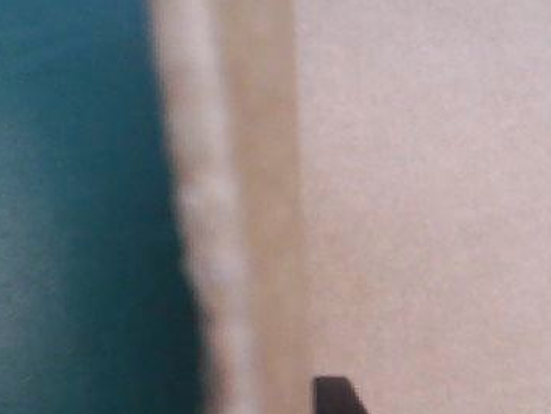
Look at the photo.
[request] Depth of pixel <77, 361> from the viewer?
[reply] Around 17.7 centimeters.
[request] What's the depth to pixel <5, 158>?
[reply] Around 16.7 centimeters.
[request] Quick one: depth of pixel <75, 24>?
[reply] Around 16.1 centimeters.
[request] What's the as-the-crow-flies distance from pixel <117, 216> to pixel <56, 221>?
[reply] Around 1.3 centimeters.
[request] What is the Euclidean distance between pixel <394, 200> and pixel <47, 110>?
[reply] Around 7.6 centimeters.
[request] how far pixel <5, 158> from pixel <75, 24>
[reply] Around 3.2 centimeters.
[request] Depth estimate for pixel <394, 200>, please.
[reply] Around 16.6 centimeters.
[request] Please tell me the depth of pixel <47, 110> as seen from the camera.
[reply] Around 16.5 centimeters.
